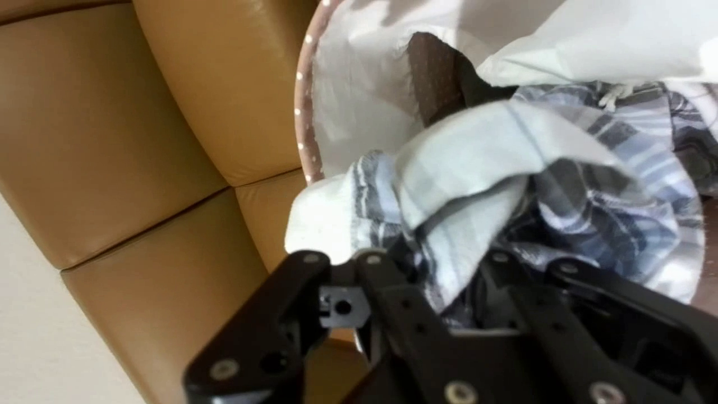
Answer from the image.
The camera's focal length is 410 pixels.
What's the 3D distance pixel [202, 234] to pixel [396, 309], in centimeters? 117.1 cm.
What's the 3D distance pixel [207, 297] to pixel [492, 343], in centimeters? 121.1 cm.
What's the 3D distance pixel [499, 318] to pixel [304, 267], in centimeters? 5.6 cm.
Given pixel [304, 267] and pixel [192, 54], return the one closer to the camera. Pixel [304, 267].
Camera-to-pixel [207, 297] range, in centimeters? 118.3 cm.
So how far away from us is pixel [492, 343] in this picture, in centimeters? 9.4 cm.
What's the z-distance of pixel [396, 309] from the camera, in centimeters? 9.5 cm.
